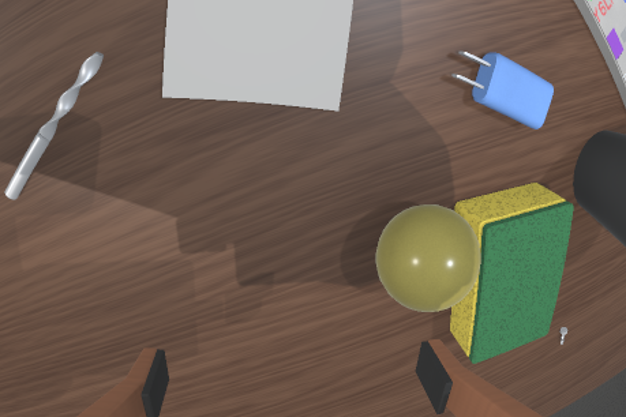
Seen from the wrist camera, the drill bit is offset from the fingertips by 11 centimeters left.
Straight-line range from the fingertips to the tile seen at (258,15): 15 centimeters.
The end effector reaches the ball with its fingertips after moving 7 centimeters right, 1 centimeter up and 6 centimeters forward.
Counting only the direction the gripper points, pixel (524,300) is ahead of the jaw tips by 8 centimeters.
The plug is located 17 centimeters from the end effector's fingertips.
